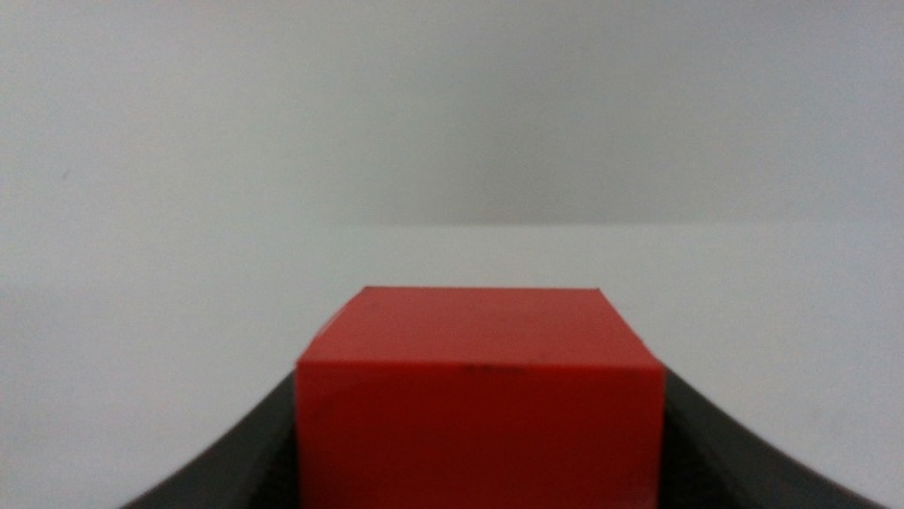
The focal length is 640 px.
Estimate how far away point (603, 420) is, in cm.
9.7
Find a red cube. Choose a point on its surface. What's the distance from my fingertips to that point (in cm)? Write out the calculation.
Where the fingertips would meet: at (482, 430), depth: about 11.9 cm
Red cube: at (482, 390), depth: about 9.4 cm
Forward = object depth - fingertip depth = 9.4 - 11.9 = -2.5 cm
Right of the fingertips: about -0.1 cm
Down from the fingertips: about -1.2 cm
Distance = sqrt(forward^2 + right^2 + down^2) = sqrt((-2.5)^2 + (-0.1)^2 + (-1.2)^2) = 2.8 cm
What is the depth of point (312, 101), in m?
0.197
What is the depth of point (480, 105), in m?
0.196
